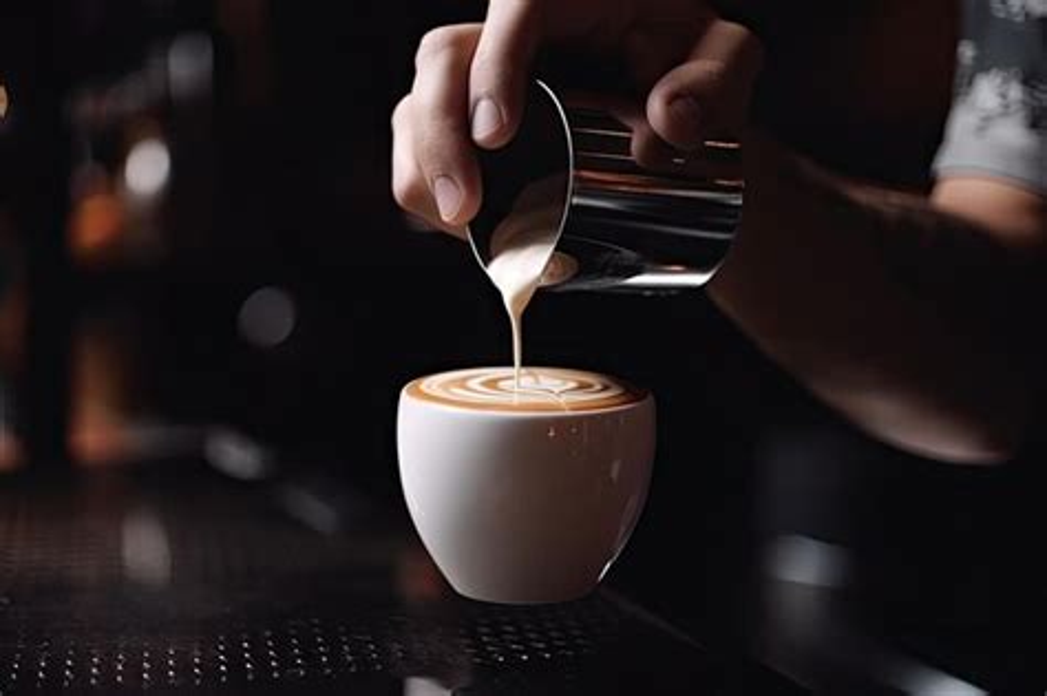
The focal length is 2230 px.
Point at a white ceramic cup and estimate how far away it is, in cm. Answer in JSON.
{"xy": [524, 493], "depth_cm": 76.0}
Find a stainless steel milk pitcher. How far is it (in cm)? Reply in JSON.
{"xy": [610, 199], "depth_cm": 73.3}
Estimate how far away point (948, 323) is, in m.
0.92
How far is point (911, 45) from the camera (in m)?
0.93
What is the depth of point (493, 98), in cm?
72.4
